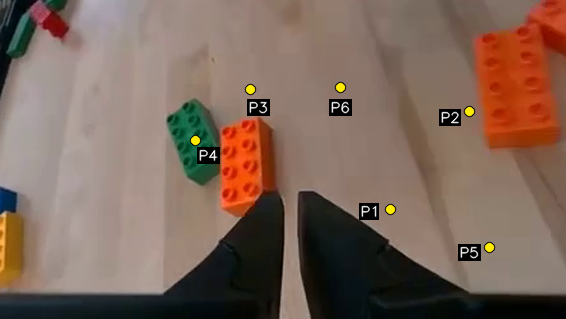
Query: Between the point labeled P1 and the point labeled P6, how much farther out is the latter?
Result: The point labeled P6 is farther by 0.050 meters.
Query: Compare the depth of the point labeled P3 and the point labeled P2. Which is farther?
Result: The more distant is the point labeled P3.
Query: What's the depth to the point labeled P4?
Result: It's 0.309 meters away.
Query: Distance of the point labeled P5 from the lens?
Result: It's about 0.215 meters away.
